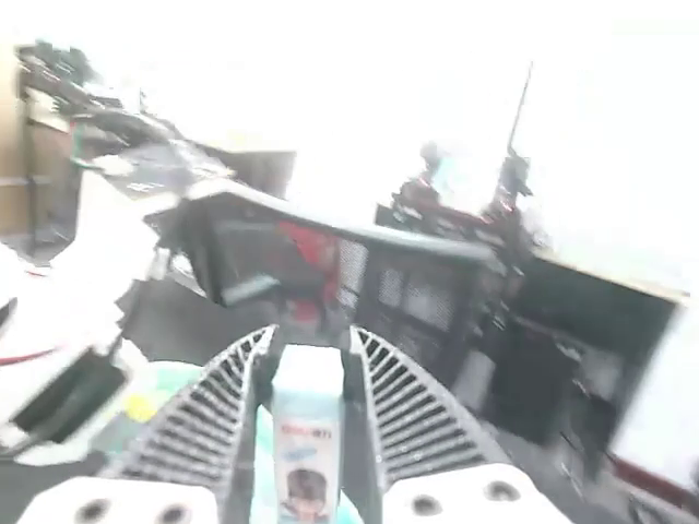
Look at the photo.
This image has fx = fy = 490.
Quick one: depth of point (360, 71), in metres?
1.933 metres
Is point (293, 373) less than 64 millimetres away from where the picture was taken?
nope
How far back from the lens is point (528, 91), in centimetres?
161.6 centimetres
